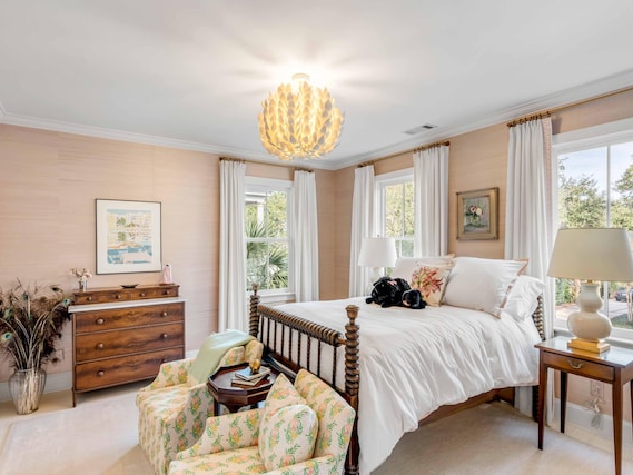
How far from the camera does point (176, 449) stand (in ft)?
6.78

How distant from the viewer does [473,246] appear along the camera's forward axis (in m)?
3.56

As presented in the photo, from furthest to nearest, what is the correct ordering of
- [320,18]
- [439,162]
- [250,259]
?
1. [250,259]
2. [439,162]
3. [320,18]

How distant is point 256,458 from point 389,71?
98.5 inches

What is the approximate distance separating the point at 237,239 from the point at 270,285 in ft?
2.96

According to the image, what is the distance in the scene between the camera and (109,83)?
102 inches

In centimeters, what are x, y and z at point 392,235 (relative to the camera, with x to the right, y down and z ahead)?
(97, -3, 462)

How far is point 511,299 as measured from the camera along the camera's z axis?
9.19ft

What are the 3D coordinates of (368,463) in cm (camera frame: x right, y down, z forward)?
(26, 112, 176)

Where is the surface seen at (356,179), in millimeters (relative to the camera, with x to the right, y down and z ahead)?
(545, -795, 4886)

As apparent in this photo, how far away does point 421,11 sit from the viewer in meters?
1.84

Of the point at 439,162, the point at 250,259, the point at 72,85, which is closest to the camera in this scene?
the point at 72,85

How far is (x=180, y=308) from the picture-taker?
3630 mm

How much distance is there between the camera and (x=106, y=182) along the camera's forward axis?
3.69m

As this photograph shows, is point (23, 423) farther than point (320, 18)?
Yes

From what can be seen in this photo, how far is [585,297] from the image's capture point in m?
2.42

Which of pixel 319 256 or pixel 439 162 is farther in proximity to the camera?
pixel 319 256

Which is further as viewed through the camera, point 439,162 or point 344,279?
point 344,279

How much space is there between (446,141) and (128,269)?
367 cm

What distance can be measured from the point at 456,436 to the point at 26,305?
3.83 meters

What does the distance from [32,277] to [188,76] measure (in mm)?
2525

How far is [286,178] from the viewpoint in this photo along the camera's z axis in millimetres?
4942

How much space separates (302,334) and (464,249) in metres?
2.08
